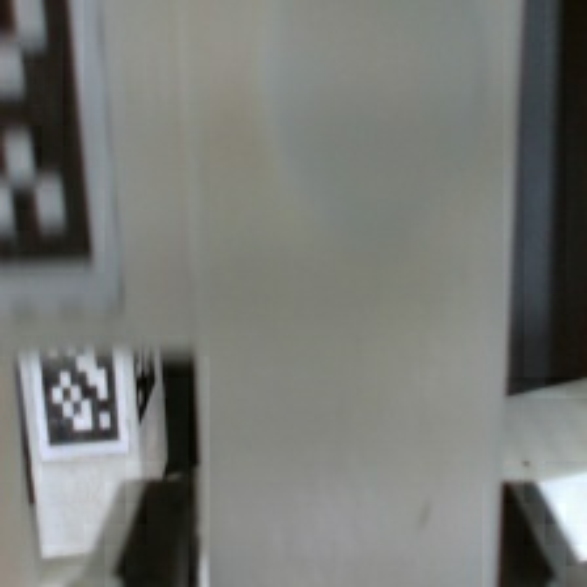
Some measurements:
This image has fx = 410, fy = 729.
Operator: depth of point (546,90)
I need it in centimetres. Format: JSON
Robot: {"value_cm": 13.5}
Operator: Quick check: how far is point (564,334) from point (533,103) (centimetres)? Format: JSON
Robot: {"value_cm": 5.1}
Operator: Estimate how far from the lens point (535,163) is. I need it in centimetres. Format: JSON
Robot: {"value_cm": 14.0}
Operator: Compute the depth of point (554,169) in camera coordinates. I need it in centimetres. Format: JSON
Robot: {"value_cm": 14.0}
